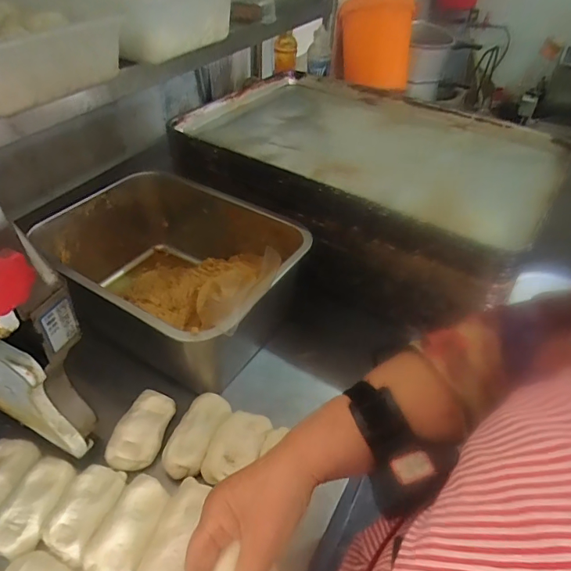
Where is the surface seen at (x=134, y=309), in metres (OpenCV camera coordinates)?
(-0.171, 0.027, 0.493)

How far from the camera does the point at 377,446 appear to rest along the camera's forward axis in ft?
1.130

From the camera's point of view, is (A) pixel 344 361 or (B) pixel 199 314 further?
(A) pixel 344 361

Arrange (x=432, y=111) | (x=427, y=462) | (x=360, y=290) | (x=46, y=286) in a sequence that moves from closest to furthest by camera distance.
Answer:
(x=427, y=462)
(x=46, y=286)
(x=360, y=290)
(x=432, y=111)

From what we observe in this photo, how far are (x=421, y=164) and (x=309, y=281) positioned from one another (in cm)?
28.7

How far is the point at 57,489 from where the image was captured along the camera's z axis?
18.33 inches

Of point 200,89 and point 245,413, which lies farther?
point 200,89

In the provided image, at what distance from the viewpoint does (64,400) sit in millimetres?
472

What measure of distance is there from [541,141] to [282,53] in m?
0.767

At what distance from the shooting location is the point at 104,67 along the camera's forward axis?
57.9 cm

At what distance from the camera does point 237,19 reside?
93.0 cm

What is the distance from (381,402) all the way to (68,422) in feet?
1.125

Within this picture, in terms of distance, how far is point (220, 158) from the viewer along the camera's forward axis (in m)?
0.684

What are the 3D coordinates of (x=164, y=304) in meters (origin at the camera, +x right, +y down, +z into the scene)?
(-0.164, 0.026, 0.594)

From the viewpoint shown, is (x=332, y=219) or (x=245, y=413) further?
(x=332, y=219)

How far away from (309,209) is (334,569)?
0.806 metres

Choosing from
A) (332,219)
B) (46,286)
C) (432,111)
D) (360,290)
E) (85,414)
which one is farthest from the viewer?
(432,111)

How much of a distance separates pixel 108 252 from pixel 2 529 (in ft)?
1.393

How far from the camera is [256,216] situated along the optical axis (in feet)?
2.144

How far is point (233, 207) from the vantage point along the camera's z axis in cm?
66.9

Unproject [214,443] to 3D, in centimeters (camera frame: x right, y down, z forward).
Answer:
(-8.2, 18.4, 50.7)

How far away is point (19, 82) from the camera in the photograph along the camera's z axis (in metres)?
0.506

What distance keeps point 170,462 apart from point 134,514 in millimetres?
60
